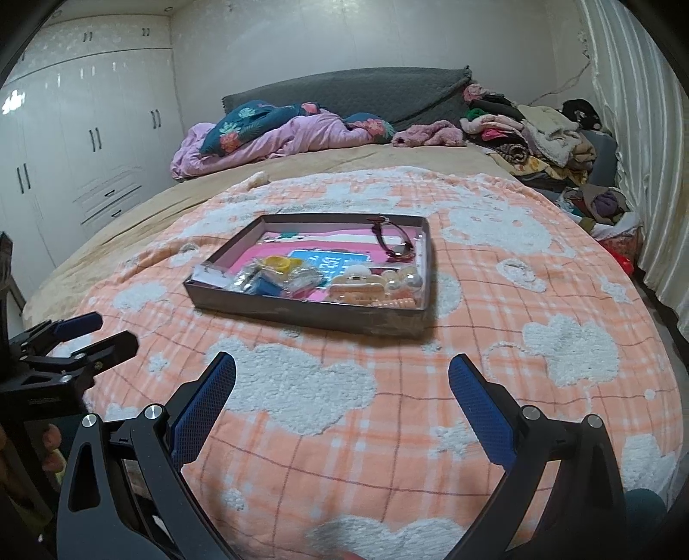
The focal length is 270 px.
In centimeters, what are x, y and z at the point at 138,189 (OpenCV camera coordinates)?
(-196.1, -90.0, 187.1)

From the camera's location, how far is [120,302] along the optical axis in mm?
360

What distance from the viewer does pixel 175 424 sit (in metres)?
0.061

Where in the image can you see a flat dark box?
(302,312)

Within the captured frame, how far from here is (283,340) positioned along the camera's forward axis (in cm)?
27.3

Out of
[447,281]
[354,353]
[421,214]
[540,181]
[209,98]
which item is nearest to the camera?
[354,353]

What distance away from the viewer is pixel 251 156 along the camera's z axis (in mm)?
1433

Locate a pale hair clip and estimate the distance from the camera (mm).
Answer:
(358, 282), 278 mm

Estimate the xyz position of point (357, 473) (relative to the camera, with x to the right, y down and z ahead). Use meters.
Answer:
(0.011, 0.141, 0.159)

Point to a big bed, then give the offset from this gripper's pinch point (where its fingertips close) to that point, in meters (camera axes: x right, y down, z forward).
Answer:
(129, 224), offset (-0.920, -0.290, 0.721)

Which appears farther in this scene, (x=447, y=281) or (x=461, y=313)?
(x=447, y=281)

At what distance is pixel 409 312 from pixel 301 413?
131 mm

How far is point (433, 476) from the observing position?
0.481 ft

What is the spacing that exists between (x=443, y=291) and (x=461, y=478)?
0.209 metres

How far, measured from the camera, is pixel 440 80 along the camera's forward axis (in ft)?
4.890

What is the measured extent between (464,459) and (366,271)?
0.211m

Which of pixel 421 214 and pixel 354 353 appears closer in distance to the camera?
pixel 354 353

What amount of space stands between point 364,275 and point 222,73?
2.897 metres

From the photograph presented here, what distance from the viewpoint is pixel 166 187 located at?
220.6 cm

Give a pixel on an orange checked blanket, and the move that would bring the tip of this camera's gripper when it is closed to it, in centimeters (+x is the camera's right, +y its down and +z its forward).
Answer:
[388,409], offset (3.7, 6.9, 7.1)

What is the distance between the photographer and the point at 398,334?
0.254 m
